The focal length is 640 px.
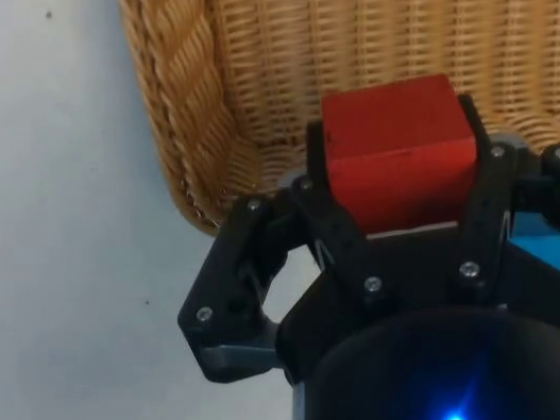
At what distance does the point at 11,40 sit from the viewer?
0.342m

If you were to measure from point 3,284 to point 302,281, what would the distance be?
7.38 inches

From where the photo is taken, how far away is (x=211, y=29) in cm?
33.0

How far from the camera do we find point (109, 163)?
0.375 metres

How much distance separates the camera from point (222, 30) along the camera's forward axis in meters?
0.328

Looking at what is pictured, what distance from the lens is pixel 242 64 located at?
1.103 ft

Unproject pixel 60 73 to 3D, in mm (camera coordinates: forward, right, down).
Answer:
(350, -116, -72)

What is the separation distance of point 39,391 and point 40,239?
12.6cm

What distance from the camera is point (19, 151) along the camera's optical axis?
0.371 meters

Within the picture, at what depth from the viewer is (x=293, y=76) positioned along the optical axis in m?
0.340

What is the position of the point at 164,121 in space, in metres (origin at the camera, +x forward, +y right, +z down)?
(0.295, -0.052, -0.040)

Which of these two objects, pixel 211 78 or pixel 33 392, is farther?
pixel 33 392

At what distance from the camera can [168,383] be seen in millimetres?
459

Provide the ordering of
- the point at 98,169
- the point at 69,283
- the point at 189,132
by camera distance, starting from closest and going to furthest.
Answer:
1. the point at 189,132
2. the point at 98,169
3. the point at 69,283

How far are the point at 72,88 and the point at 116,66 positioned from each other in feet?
0.089

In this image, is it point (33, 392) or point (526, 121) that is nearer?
point (526, 121)

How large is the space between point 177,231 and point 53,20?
0.135 metres

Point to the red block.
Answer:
(397, 151)
